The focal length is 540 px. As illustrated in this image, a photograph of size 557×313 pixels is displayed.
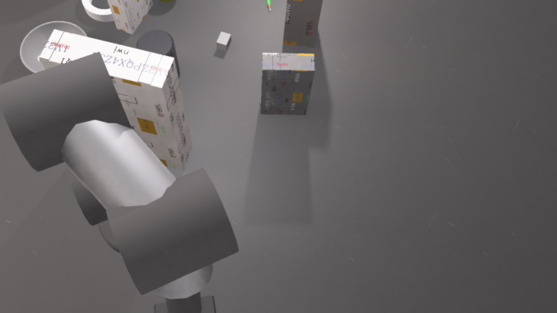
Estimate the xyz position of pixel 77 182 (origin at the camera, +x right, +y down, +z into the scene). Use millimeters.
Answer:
(-291, 38, 781)

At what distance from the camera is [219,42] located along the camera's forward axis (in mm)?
1173

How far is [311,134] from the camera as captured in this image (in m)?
1.117

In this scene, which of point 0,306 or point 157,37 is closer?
point 0,306

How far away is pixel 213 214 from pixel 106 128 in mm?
145

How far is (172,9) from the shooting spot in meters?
1.235

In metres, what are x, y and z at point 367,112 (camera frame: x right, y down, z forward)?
(0.189, -0.093, 1.146)

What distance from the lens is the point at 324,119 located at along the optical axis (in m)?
1.134

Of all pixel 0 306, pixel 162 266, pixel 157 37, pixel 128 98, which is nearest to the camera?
pixel 162 266

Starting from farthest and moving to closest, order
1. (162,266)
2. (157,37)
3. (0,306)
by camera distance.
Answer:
(157,37) > (0,306) > (162,266)

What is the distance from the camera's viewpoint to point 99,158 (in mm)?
554

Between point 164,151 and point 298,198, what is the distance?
27.3cm

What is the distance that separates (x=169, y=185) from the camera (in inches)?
22.31

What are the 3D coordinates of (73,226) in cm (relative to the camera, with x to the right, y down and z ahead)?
(-38.4, 13.1, 100.8)

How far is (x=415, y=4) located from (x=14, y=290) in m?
1.047

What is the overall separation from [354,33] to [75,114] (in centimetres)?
81.6

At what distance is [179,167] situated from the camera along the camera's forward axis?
3.455 feet

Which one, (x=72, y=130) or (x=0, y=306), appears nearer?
(x=72, y=130)

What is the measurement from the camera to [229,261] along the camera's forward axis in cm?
99.6

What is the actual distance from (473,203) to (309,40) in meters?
0.488

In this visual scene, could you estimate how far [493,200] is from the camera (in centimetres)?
107.6

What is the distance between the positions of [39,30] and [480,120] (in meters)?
0.958
